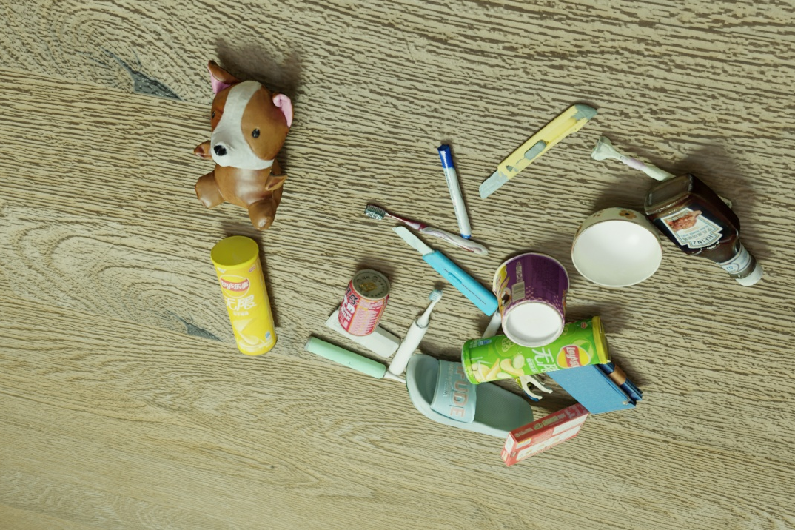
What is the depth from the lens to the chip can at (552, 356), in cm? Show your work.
Opposite edges: (462, 365), (605, 338)
Physical size across the line of sight ≈ 22.1 cm
Size in the image = √((605 - 462)² + (365 - 338)²) = 146 px
Focal length ≈ 680 px
Depth = focal length × physical size / size in the image = 680 × 22.1 / 146 = 102.9 cm
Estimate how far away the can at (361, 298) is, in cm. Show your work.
Opposite edges: (376, 270), (351, 334)
Physical size across the line of sight ≈ 10.7 cm
Size in the image = √((376 - 351)² + (334 - 270)²) = 69 px
Depth = focal length × physical size / size in the image = 680 × 10.7 / 69 = 105.4 cm
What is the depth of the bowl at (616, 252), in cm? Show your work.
Opposite edges: (571, 248), (662, 248)
Physical size across the line of sight ≈ 11.8 cm
Size in the image = 662 - 571 = 91 px
Depth = focal length × physical size / size in the image = 680 × 11.8 / 91 = 88.2 cm
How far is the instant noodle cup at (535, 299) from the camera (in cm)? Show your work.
Opposite edges: (530, 252), (530, 347)
Physical size across the line of sight ≈ 13.3 cm
Size in the image = 347 - 252 = 95 px
Depth = focal length × physical size / size in the image = 680 × 13.3 / 95 = 95.2 cm
